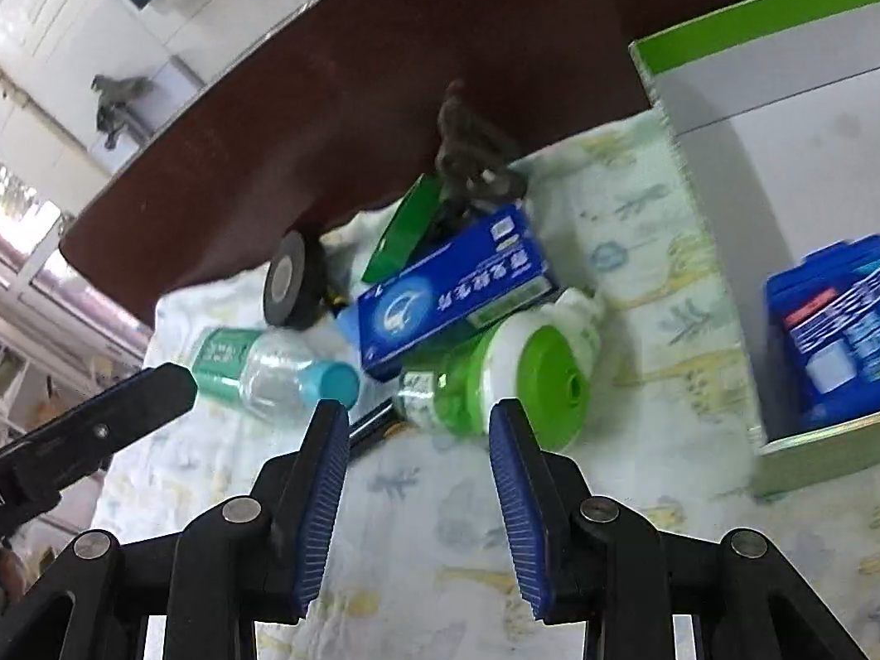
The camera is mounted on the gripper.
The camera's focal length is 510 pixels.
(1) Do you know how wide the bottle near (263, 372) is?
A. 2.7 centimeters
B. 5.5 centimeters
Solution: B
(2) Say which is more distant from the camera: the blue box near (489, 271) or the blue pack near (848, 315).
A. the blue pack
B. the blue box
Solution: B
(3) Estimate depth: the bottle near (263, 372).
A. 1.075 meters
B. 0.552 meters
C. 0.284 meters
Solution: C
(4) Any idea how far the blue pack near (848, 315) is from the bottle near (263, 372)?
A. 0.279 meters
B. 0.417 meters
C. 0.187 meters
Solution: A
